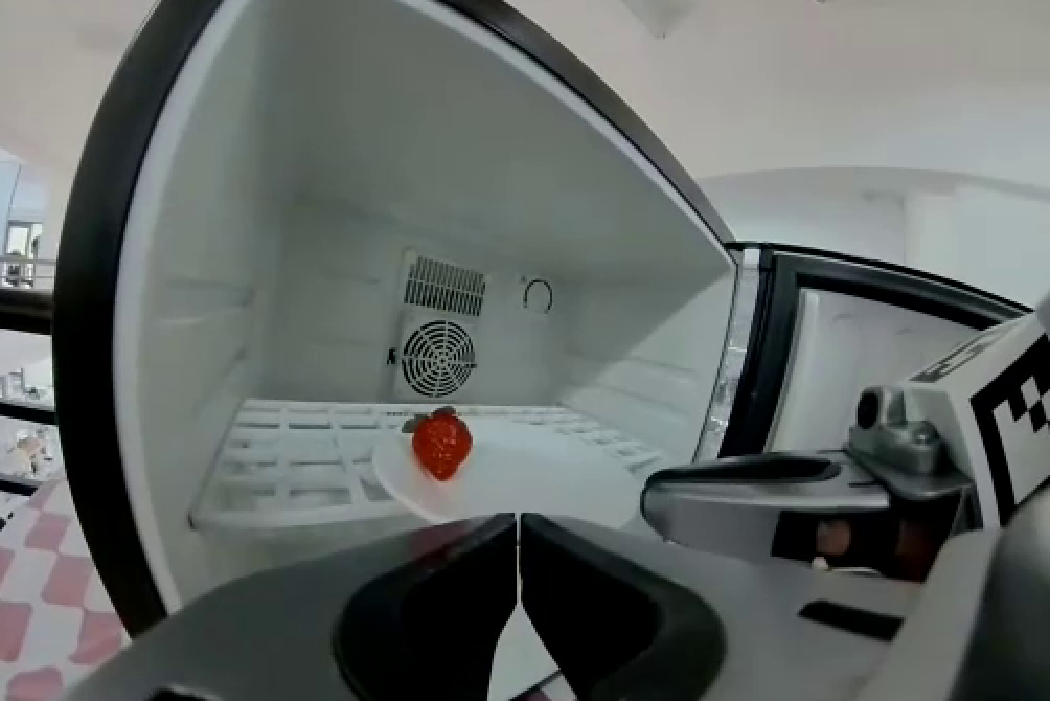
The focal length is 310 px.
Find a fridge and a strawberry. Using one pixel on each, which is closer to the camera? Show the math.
Fridge: pixel (358, 201), depth ≈ 23.8 cm
Strawberry: pixel (442, 440), depth ≈ 16.3 cm
Comparison: 16.3 < 23.8
Closer: strawberry
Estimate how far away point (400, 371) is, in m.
0.297
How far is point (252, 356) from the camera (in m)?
0.210
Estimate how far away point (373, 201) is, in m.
0.236
